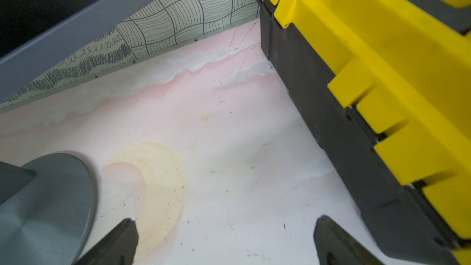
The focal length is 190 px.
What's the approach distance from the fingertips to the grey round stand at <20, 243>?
90 mm
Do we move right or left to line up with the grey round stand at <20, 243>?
Left
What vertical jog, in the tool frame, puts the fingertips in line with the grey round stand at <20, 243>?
Down: 154 mm
